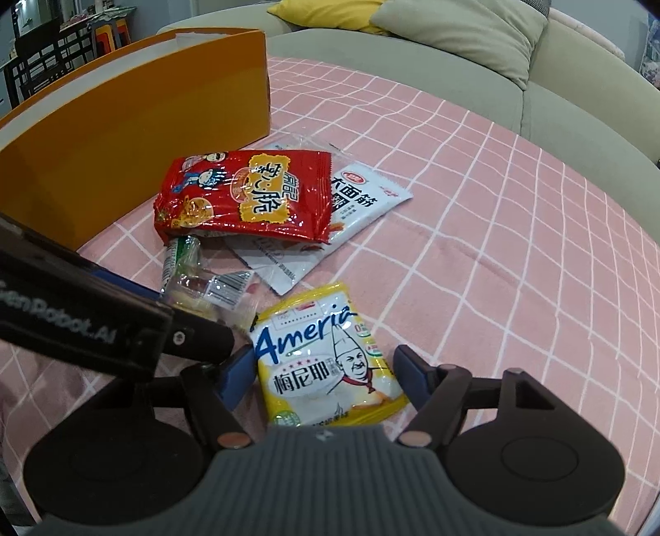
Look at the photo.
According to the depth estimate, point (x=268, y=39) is 66 centimetres from the camera.
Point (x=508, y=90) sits 50 centimetres from the camera.
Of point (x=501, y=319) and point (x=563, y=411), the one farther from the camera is point (x=501, y=319).
